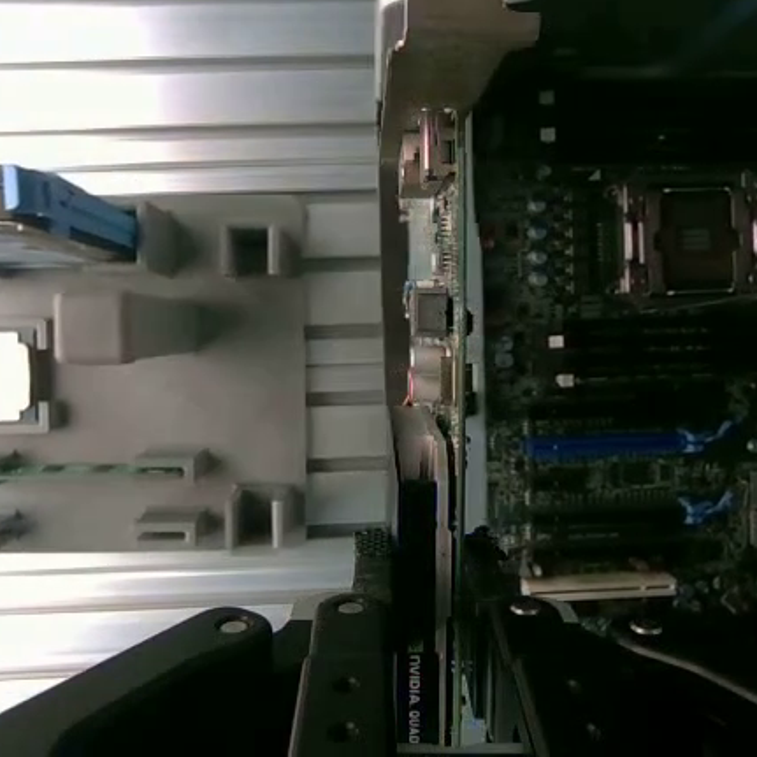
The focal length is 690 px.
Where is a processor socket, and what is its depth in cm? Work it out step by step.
Position in the image: (694, 229)
Opposite edges: (690, 174), (693, 295)
Span in pixels = sqrt((693 - 690)^2 + (295 - 174)^2) = 121 px
Real span ≈ 7.0 cm
Distance from the camera = focal length * real span / span in pixels = 690 * 7.0 / 121 = 39.9 cm
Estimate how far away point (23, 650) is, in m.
0.414
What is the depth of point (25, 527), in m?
0.405
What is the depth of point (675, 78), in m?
0.393
